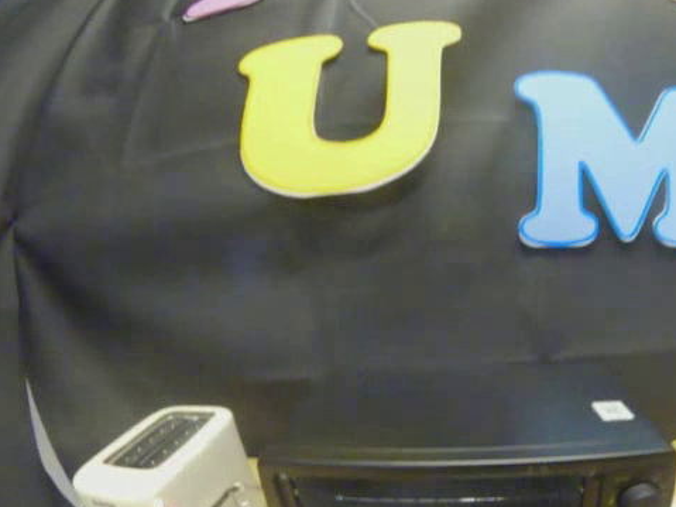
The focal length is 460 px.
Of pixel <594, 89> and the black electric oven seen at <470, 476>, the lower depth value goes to the black electric oven seen at <470, 476>.
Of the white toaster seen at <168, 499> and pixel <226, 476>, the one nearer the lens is the white toaster seen at <168, 499>.
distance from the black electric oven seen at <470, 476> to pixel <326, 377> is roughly 41 centimetres
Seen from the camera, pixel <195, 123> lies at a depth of 72 centimetres.
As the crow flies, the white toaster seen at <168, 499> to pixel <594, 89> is 80 centimetres.
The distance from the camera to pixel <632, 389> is 56 centimetres.
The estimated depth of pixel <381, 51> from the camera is 65 centimetres.
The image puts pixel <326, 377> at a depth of 68 centimetres.
